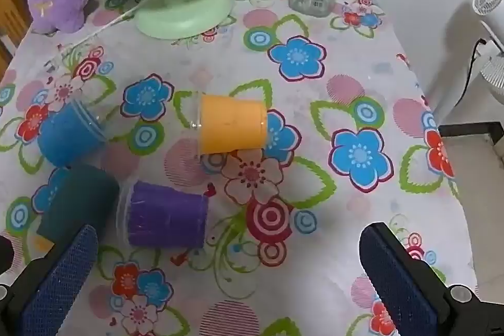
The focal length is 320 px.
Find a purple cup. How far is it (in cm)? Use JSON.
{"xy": [168, 215], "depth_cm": 27.6}
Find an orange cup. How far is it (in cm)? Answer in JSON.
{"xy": [233, 125], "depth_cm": 32.8}
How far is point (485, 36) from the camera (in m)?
0.498
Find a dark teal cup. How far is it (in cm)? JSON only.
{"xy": [78, 203], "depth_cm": 29.7}
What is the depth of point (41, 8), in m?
0.487
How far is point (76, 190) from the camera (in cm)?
30.4
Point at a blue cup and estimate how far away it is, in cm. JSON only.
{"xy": [71, 138], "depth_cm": 34.3}
